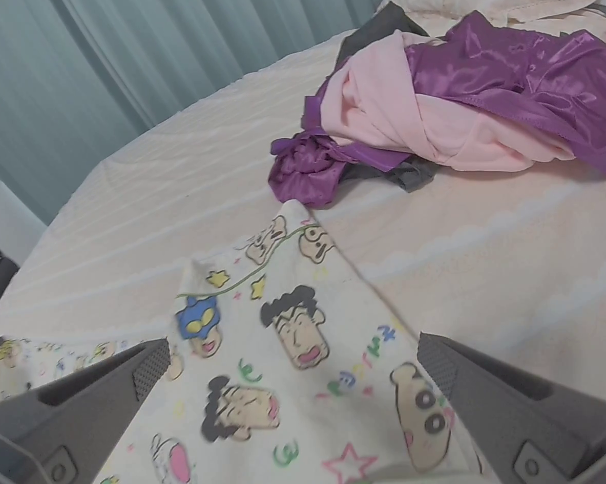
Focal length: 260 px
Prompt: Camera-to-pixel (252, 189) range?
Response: Roughly 330 mm.

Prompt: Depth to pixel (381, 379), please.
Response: 136 mm, roughly.

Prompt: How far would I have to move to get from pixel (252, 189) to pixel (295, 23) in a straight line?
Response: About 1191 mm apart.

